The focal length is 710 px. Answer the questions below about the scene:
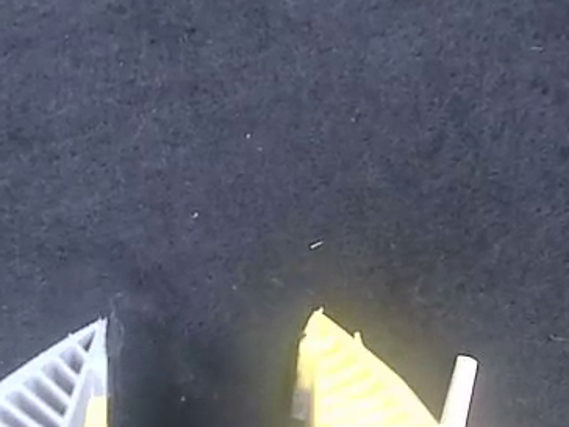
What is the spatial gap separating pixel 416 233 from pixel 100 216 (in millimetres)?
64

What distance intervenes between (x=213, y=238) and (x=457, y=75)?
0.185 feet

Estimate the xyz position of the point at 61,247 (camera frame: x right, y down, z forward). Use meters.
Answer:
(-0.043, 0.007, 0.133)

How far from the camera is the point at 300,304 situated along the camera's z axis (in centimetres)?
14.7

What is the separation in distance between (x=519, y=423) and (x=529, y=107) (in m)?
0.07

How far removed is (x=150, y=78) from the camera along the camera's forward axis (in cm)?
13.0

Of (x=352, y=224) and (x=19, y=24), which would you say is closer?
(x=19, y=24)

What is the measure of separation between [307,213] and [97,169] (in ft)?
0.14

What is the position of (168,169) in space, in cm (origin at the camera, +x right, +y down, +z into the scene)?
(-2.2, -0.8, 13.5)

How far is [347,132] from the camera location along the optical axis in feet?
0.46

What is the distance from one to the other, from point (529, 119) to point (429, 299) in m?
0.04

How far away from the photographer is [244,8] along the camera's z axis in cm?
13.1

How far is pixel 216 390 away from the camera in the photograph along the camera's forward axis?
0.15 meters

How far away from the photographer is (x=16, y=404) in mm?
97

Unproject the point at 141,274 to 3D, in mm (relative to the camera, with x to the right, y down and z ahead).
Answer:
(-28, 12, 138)

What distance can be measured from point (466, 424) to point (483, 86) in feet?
0.24

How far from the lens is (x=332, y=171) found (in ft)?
0.47

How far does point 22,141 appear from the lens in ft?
0.42

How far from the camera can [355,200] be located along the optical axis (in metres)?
0.14

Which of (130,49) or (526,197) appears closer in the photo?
(130,49)
